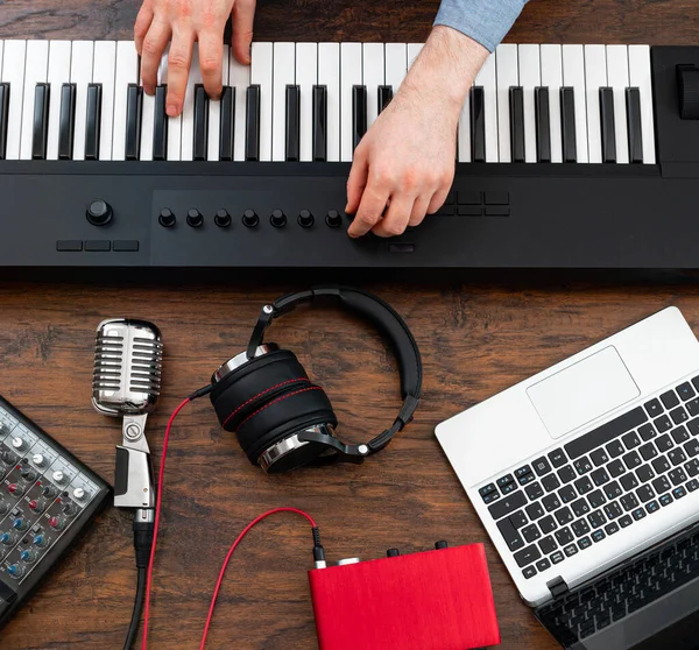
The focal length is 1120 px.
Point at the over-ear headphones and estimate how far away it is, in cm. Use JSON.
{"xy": [298, 402], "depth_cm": 116.6}
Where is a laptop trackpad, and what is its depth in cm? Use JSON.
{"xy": [583, 391], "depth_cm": 124.1}
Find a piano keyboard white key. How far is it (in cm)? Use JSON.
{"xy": [30, 83], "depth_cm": 125.0}
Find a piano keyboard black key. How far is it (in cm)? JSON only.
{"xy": [41, 122], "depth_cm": 123.7}
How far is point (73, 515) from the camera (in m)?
1.19
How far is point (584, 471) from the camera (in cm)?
122.4
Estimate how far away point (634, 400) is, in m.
1.24
